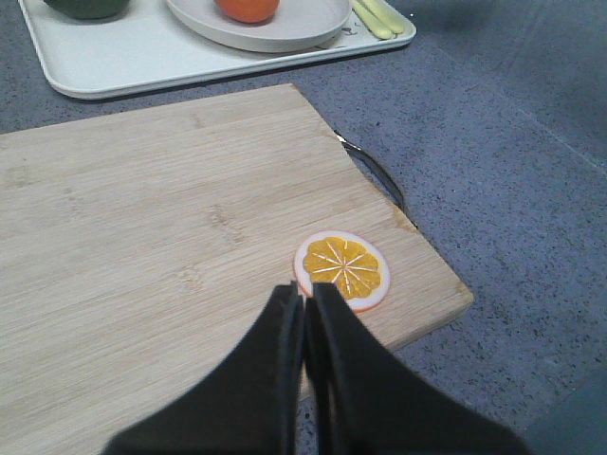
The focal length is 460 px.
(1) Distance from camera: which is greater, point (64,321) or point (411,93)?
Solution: point (411,93)
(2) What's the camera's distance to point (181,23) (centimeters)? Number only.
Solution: 47.5
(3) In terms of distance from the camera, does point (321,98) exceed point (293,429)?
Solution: Yes.
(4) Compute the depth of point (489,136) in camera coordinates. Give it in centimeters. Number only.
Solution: 42.1
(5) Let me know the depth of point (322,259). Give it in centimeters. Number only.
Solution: 28.4
